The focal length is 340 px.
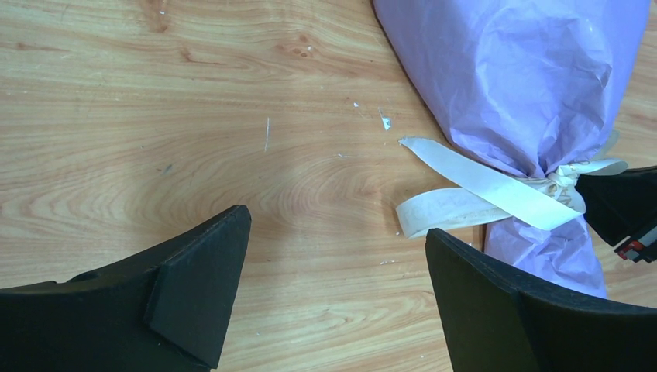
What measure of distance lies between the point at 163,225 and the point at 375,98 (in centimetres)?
16.9

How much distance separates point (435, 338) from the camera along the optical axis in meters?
0.27

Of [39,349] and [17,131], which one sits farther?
[17,131]

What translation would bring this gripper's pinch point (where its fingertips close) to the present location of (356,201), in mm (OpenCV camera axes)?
(16, -9, 95)

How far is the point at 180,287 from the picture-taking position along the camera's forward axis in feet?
0.29

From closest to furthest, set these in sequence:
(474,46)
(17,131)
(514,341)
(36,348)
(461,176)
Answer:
(36,348), (514,341), (17,131), (474,46), (461,176)

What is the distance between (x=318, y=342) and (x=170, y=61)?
202 millimetres

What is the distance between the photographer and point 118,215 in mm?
182

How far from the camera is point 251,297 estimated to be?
21.1cm

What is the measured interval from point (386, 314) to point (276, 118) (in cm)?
16.5

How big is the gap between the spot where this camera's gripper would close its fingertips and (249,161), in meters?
0.09

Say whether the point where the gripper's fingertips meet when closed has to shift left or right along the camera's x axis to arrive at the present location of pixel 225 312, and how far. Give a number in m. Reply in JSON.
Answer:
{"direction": "left", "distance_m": 0.040}

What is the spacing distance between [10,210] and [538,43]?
322 mm

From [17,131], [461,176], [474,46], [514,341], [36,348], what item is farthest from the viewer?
[461,176]

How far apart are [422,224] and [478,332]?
0.15 meters

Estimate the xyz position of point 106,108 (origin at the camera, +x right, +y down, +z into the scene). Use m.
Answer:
(-0.124, -0.044, 0.180)

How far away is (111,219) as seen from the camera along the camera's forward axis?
180 millimetres

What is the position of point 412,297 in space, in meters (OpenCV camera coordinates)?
(0.062, 0.085, 0.263)

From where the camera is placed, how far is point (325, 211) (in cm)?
23.4

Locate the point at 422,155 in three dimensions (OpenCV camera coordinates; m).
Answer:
(0.071, -0.027, 0.269)

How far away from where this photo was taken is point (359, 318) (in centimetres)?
24.3

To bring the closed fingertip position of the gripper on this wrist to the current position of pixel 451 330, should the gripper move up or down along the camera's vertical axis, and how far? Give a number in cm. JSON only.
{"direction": "down", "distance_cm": 3.0}

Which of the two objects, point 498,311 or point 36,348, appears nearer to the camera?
point 36,348

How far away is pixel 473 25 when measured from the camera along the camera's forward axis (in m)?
0.22

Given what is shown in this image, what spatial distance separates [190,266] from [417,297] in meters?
0.21

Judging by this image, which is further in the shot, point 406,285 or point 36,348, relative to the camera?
point 406,285

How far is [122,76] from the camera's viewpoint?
0.603 ft
